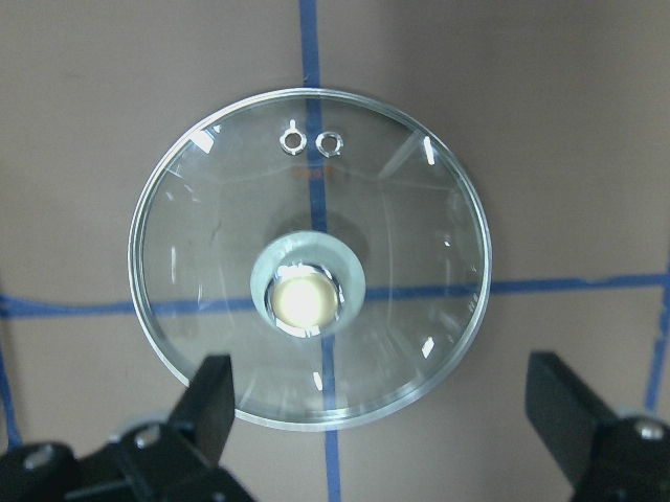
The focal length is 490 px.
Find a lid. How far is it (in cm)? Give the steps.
Pixel: (310, 243)
Opposite edges: (129, 259), (490, 259)
Apparent size = 490 − 129 = 361 px
Physical size ≈ 22.4 cm
Depth = focal length × physical size / apparent size = 490 × 22.4 / 361 = 30.4 cm
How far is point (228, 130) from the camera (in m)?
0.284
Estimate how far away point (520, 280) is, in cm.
31.2
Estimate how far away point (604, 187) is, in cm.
29.9
